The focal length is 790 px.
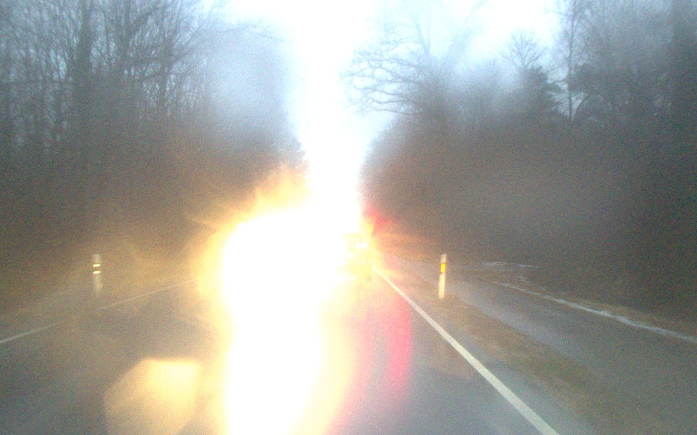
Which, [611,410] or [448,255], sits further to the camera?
[448,255]

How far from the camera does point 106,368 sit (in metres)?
18.7

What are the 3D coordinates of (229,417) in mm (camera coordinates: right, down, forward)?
(-1000, 1608, 6641)

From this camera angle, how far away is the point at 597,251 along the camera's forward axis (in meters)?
30.5

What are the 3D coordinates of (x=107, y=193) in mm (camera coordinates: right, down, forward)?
(-12424, -1202, 40913)

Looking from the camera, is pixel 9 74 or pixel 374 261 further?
pixel 9 74

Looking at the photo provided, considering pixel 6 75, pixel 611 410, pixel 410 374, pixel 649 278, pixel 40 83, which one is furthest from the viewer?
pixel 6 75

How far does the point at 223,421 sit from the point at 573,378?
4.03 m

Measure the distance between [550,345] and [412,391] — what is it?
167 inches

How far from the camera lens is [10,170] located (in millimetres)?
24839

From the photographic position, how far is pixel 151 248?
145 feet

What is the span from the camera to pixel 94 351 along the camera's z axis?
1871 cm

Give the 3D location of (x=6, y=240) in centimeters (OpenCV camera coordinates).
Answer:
(-1453, 92, 3380)

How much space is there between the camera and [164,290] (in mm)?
22289

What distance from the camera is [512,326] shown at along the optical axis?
13627 mm

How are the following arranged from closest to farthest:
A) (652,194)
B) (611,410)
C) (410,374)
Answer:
1. (611,410)
2. (410,374)
3. (652,194)

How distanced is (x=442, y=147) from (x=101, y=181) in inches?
1080

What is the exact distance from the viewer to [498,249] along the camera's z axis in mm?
47158

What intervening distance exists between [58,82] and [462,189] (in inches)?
1396

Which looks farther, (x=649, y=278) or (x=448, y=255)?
(x=649, y=278)

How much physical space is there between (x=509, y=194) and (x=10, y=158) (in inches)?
1447

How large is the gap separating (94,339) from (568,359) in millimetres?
12678

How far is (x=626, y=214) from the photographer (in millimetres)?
27669
